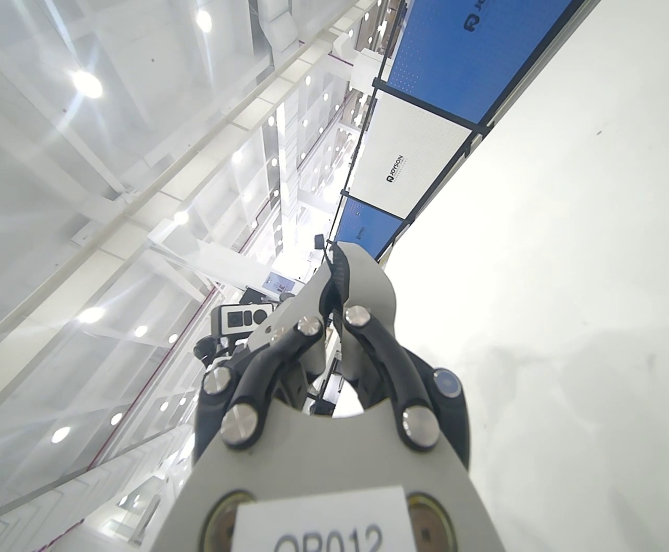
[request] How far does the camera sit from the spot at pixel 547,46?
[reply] 1.53 m
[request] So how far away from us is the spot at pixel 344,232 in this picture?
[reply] 3.75 m
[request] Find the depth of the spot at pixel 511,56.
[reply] 1.63 m
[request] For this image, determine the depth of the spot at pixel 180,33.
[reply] 4.69 m
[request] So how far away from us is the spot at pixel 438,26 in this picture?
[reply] 1.62 m
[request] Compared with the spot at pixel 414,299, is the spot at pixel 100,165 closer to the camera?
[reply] No
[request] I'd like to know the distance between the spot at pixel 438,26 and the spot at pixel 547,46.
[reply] 0.72 m
